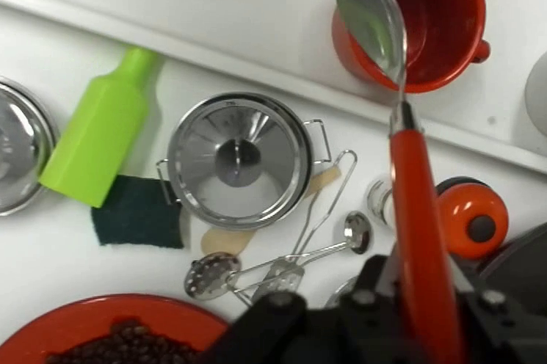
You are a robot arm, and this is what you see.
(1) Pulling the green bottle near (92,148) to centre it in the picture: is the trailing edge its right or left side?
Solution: left
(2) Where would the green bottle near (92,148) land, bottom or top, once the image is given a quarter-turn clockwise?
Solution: top
